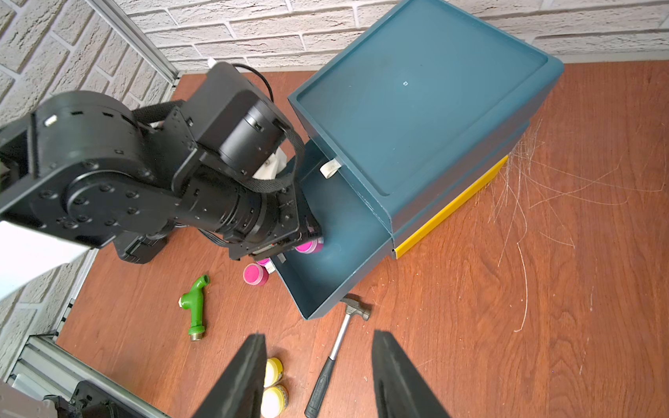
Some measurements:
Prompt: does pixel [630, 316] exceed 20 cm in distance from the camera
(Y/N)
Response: Y

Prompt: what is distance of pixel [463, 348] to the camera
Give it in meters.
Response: Pixel [463, 348] sits about 0.378 m away.

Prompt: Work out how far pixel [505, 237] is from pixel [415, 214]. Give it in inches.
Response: Best guess: 8.1 in.

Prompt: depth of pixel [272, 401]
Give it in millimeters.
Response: Approximately 387 mm.

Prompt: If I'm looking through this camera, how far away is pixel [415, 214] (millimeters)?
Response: Depth: 284 mm.

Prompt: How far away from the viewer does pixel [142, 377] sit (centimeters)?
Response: It's 48.2 cm away.

